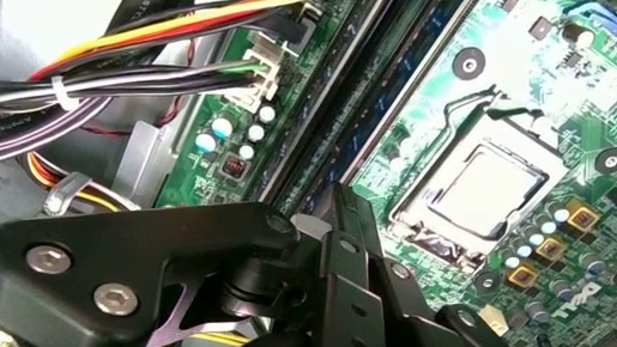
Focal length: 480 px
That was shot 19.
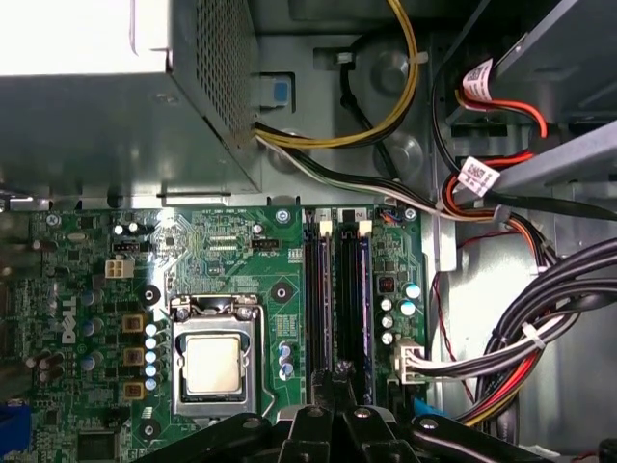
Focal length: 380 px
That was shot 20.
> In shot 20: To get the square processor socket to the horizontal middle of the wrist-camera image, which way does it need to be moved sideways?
Right.
